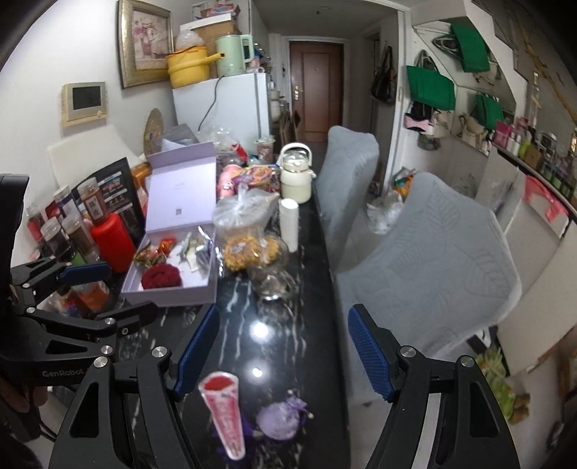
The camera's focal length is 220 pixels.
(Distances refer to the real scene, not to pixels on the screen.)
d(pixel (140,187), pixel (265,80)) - 0.78 meters.
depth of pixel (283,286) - 0.45 meters.
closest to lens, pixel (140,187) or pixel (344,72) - Pixel (140,187).
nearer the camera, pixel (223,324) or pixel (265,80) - Pixel (223,324).
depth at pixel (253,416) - 0.28 meters.
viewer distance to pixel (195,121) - 1.00 meters.
